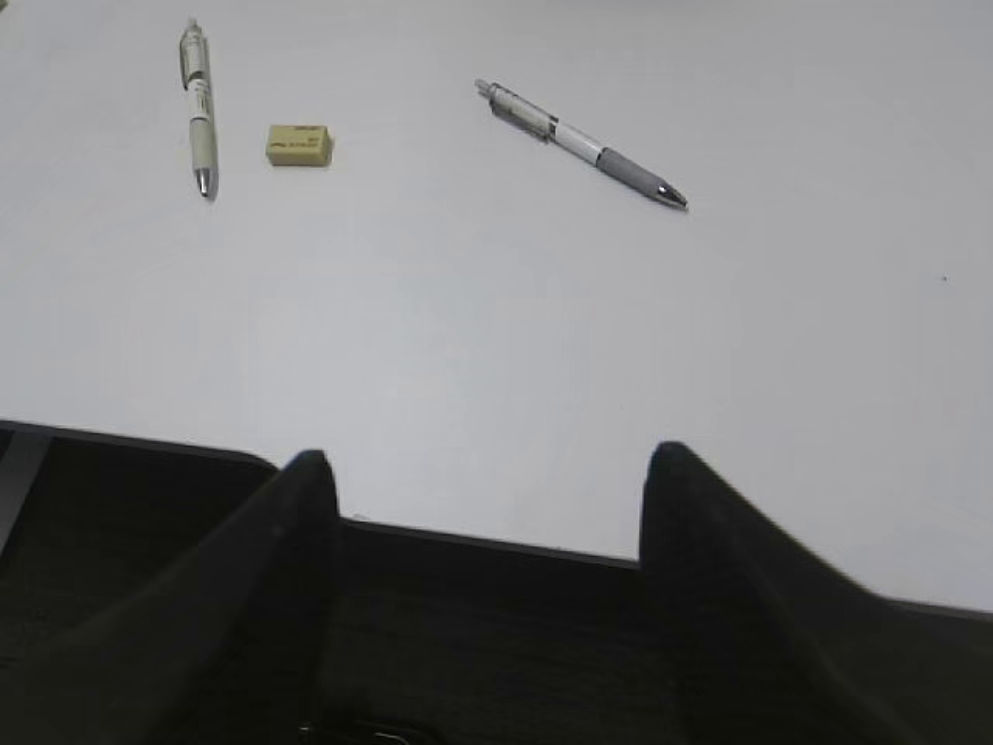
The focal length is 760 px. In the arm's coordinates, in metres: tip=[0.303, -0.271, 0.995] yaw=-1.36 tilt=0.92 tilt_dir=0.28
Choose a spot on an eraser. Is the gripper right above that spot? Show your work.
Eraser: at (295, 146)
Going straight down, the gripper lands at: (554, 724)
Offset right in the image ≈ -0.124 m
Offset up in the image ≈ 0.268 m
Image right, in the arm's axes = (cos(yaw), sin(yaw)) = (cos(-1.36), sin(-1.36)) = (0.209, -0.978)
Image up, in the arm's axes = (-sin(yaw), cos(yaw)) = (0.978, 0.209)
Move = offset right × image right + offset up × image up = -0.124 × (0.209, -0.978) + 0.268 × (0.978, 0.209) = (0.236, 0.177) m
Goal = tip + move = (0.303, -0.271) + (0.236, 0.177) = (0.539, -0.094) m
Length of the move = √(0.236² + 0.177²) = 0.295 m
Lined up (within 0.02 m)? 0.295 ≥ 0.02, so no
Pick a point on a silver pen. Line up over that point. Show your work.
Silver pen: at (508, 104)
Going straight down, the gripper lands at: (554, 724)
Offset right in the image ≈ -0.004 m
Offset up in the image ≈ 0.293 m
Image right, in the arm's axes = (cos(yaw), sin(yaw)) = (cos(-1.36), sin(-1.36)) = (0.209, -0.978)
Image up, in the arm's axes = (-sin(yaw), cos(yaw)) = (0.978, 0.209)
Move = offset right × image right + offset up × image up = -0.004 × (0.209, -0.978) + 0.293 × (0.978, 0.209) = (0.286, 0.065) m
Goal = tip + move = (0.303, -0.271) + (0.286, 0.065) = (0.589, -0.206) m
Length of the move = √(0.286² + 0.065²) = 0.293 m
Lined up before moving (within 0.02 m)? 0.293 ≥ 0.02, so no
